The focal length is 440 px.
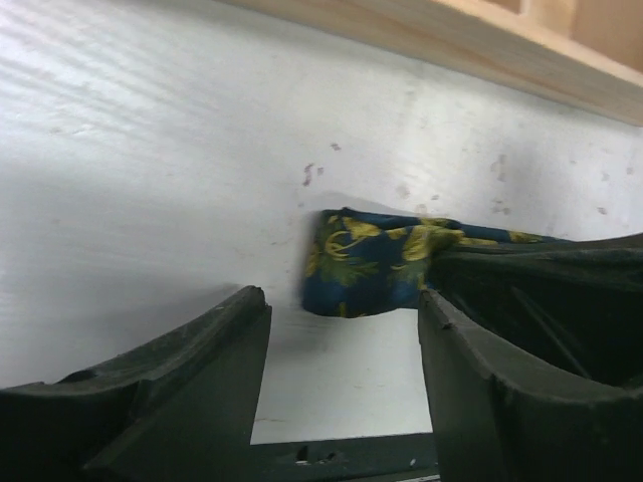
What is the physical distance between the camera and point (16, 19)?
0.118 m

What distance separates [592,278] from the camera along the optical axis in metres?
0.140

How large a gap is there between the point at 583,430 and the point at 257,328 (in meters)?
0.102

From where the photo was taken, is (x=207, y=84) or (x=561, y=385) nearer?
(x=561, y=385)

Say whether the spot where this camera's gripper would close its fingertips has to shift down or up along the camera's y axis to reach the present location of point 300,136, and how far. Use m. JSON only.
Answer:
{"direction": "up", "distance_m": 0.058}

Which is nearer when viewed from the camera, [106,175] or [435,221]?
[106,175]

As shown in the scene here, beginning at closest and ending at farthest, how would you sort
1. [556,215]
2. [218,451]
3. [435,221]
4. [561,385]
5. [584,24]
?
[561,385], [218,451], [435,221], [584,24], [556,215]

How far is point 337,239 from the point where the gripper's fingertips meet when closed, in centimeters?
2.4

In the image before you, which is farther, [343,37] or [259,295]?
[343,37]

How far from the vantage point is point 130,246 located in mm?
140

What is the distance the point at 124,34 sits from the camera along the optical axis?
0.130m

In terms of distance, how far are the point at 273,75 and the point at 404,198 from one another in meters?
0.077

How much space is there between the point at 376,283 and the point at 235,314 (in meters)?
0.069

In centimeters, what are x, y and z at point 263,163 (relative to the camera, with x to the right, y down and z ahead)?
(-2.0, -2.8, 15.8)

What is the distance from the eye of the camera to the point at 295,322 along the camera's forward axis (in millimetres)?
175

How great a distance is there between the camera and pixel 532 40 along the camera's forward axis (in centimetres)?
14.7

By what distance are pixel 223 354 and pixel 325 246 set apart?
0.237ft

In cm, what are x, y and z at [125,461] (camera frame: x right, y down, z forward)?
(-2.8, 3.1, 6.3)

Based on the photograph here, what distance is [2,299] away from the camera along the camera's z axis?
12.6 cm

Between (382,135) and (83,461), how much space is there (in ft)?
0.507

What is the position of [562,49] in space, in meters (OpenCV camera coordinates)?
(0.091, -0.072, 0.156)

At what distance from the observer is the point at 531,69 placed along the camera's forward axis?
0.181 m

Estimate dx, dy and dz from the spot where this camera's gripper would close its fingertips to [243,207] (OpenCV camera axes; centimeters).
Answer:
(-3.4, -3.1, 0.7)

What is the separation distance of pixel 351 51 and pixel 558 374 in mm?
139

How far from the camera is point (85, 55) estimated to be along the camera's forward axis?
0.413 feet

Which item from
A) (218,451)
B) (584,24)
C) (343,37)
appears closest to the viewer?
(218,451)

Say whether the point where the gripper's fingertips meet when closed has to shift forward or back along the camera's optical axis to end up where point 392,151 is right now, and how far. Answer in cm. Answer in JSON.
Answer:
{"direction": "forward", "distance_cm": 3.7}
